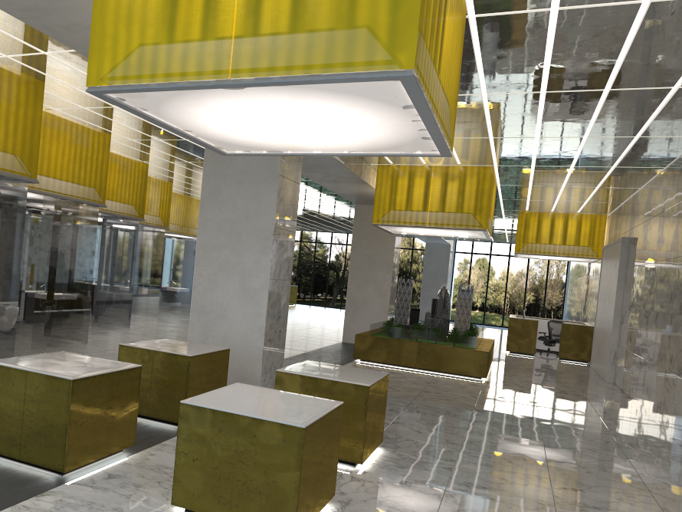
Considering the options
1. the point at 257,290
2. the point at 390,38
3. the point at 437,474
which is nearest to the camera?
the point at 390,38

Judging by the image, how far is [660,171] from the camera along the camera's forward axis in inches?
754

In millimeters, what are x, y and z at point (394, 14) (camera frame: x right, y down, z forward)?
(388, -1868, 5428)

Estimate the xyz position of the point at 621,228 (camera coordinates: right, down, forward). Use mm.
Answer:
(9126, -880, 25479)

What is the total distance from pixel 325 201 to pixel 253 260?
60.6 feet

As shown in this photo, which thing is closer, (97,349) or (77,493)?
(77,493)

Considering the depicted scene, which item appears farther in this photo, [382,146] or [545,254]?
[545,254]

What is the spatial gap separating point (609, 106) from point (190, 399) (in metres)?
9.73

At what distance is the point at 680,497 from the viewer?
33.5 feet

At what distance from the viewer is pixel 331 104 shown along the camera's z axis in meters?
6.41

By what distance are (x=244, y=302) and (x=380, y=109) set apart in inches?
271

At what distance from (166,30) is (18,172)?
7.38 meters

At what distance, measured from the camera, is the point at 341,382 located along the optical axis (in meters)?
9.02

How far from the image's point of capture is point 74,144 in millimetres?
15779

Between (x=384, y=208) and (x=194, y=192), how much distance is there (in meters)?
13.2

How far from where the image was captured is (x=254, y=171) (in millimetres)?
12735

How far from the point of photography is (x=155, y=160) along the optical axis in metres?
21.6

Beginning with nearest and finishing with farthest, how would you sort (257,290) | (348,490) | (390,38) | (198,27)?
1. (390,38)
2. (198,27)
3. (348,490)
4. (257,290)

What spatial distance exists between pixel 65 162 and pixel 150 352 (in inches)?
314

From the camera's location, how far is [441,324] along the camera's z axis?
71.5 feet

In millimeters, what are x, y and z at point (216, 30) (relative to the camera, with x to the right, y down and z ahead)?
(-1077, -2000, 5772)

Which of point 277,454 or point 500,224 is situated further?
point 500,224

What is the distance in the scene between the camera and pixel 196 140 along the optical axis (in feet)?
27.4
